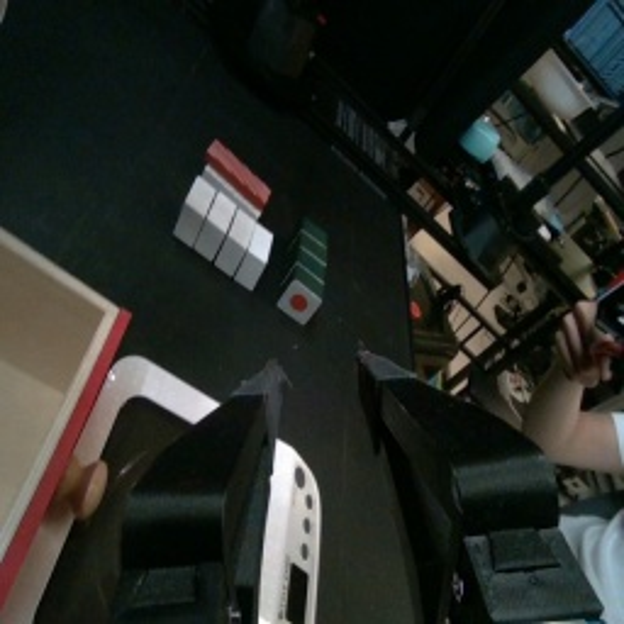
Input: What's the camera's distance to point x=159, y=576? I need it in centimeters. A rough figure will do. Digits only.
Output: 7
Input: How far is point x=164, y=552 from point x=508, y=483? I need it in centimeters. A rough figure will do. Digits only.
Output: 6
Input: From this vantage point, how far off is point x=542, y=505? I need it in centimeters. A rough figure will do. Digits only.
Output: 7
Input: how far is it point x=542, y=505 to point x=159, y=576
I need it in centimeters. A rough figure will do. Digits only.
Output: 7
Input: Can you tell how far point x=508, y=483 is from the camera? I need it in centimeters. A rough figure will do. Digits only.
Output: 7
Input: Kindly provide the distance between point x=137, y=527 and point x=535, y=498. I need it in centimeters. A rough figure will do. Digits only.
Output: 7
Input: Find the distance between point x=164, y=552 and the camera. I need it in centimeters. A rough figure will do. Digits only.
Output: 7
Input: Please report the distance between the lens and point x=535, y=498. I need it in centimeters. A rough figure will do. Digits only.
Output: 7
